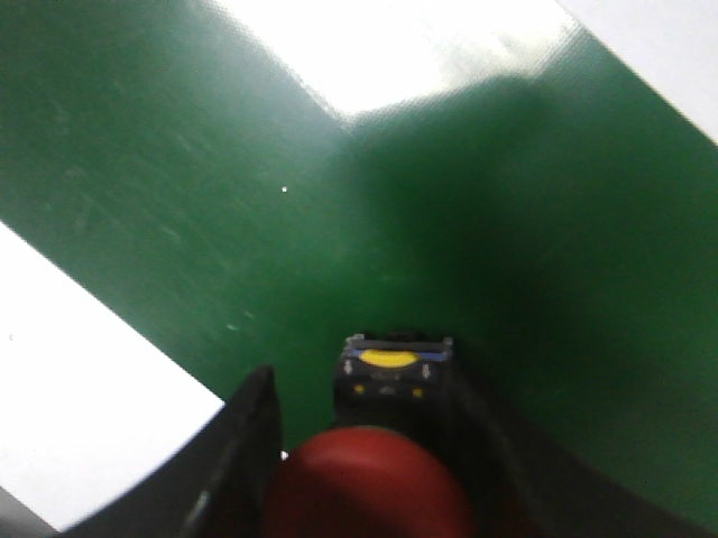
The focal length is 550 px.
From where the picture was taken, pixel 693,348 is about 15.3 cm away.
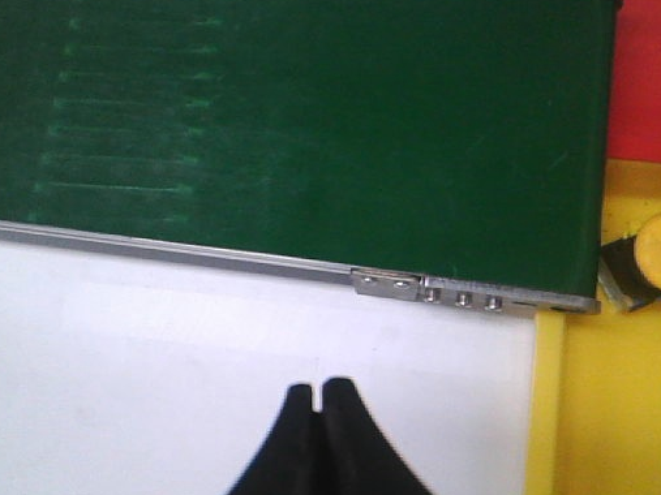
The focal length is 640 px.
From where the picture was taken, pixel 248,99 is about 32.0 cm away.
